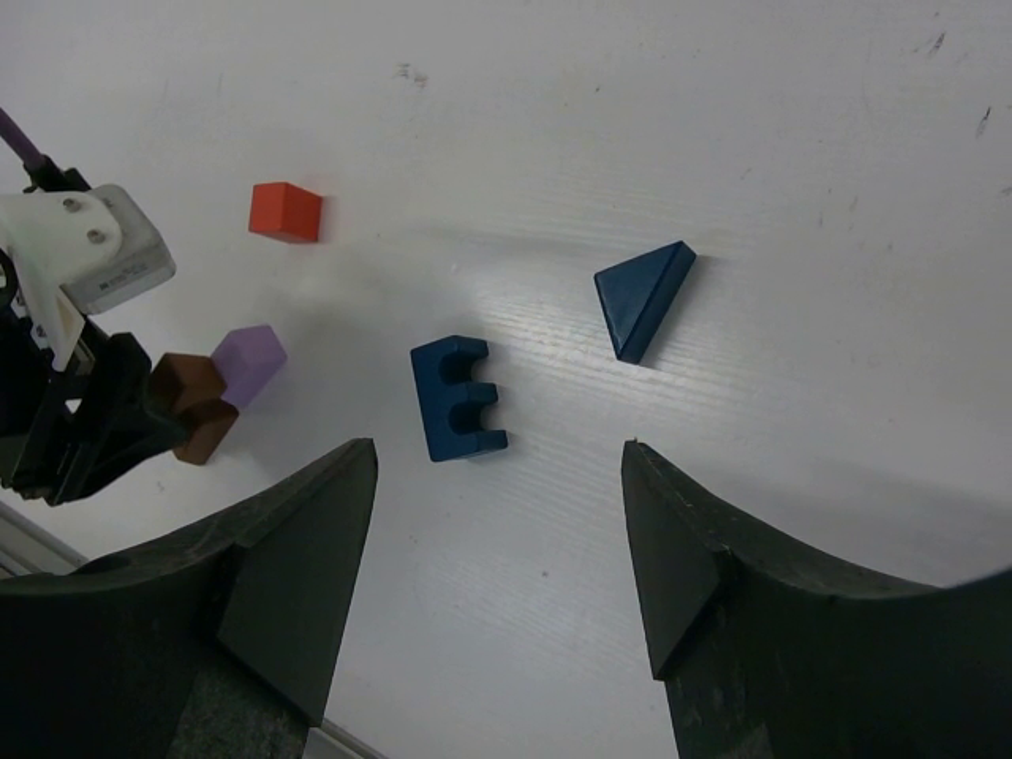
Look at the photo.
1. A curtain drawn sideways across the camera's view hides the blue triangle sooner than the red cube at x=285, y=212. Was it drawn from the left or right?
right
2. In this photo, which way should my eyes move to go from the blue triangle to the blue notched block at x=456, y=399, left or right?
left
3. Scanning this photo from top to bottom, which do you reach first, the blue notched block at x=456, y=399 or the red cube at x=285, y=212?
the red cube
4. If the red cube at x=285, y=212 were shoved to the right across the picture, would it head toward the edge or the middle?
the middle
